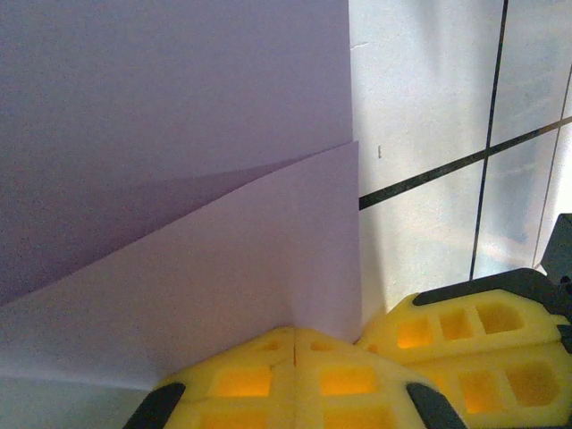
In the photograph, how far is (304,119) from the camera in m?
0.081

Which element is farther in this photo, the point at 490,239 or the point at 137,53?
the point at 490,239

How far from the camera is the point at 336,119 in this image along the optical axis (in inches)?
3.46

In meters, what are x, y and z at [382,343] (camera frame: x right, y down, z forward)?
(0.030, 0.039, 0.108)

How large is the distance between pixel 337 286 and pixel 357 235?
1.6cm

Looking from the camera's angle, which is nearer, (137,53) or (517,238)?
(137,53)

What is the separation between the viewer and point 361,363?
7.1 cm

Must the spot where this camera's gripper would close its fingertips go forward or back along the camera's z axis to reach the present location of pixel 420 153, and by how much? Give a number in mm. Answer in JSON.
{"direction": "forward", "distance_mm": 22}

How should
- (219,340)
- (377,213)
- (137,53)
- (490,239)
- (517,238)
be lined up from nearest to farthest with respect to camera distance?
(137,53) → (219,340) → (377,213) → (490,239) → (517,238)

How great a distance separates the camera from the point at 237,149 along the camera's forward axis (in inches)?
2.83

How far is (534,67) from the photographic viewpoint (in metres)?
0.161

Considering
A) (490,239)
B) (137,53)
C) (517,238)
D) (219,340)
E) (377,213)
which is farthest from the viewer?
(517,238)

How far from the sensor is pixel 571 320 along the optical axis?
91 millimetres

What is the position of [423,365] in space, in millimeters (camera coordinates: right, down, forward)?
(38, 41, 96)

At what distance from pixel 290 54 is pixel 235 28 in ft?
0.045

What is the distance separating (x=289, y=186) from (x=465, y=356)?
0.066 metres

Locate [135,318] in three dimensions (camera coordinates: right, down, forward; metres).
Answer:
(-0.028, 0.019, 0.066)

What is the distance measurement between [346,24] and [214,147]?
0.147 ft

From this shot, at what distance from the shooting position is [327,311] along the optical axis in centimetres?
10.3

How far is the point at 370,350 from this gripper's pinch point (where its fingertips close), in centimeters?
3.0

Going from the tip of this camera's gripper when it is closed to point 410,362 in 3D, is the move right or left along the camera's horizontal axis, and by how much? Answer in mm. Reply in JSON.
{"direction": "right", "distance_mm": 34}

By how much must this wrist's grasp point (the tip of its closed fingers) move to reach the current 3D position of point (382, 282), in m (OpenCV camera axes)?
(0.032, -0.012, 0.026)

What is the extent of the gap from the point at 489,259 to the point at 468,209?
49 millimetres

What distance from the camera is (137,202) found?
0.062 metres

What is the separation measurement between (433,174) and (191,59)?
94 millimetres

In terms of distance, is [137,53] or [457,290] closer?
[137,53]

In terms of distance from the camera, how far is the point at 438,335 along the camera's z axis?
10.2 centimetres
